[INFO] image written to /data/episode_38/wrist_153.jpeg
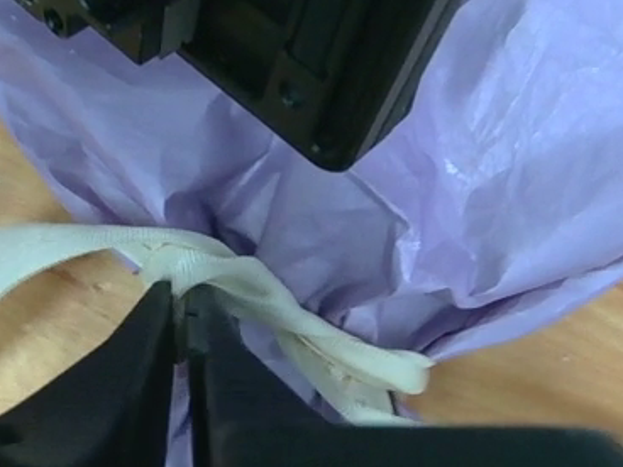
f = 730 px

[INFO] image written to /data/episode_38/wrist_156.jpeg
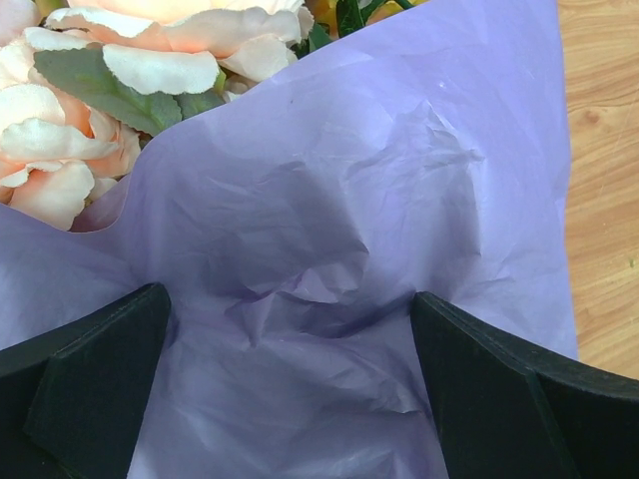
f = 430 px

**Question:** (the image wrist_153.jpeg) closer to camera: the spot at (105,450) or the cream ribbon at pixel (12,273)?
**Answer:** the spot at (105,450)

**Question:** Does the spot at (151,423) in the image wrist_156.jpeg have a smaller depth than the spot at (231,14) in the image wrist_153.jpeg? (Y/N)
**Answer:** N

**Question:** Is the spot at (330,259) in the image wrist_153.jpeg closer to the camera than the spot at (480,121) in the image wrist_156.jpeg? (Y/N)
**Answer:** N

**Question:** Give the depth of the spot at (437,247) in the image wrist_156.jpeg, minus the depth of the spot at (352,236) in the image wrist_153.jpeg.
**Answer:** -0.029 meters

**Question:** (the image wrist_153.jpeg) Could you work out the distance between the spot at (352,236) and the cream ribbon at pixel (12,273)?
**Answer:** 0.086 meters

